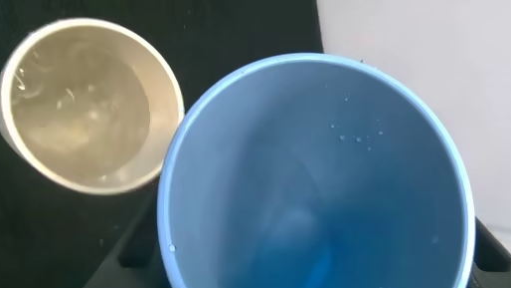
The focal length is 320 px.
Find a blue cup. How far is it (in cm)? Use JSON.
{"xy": [315, 207], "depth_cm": 12.7}
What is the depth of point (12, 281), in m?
0.21
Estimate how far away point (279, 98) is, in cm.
9.2
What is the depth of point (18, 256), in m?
0.21
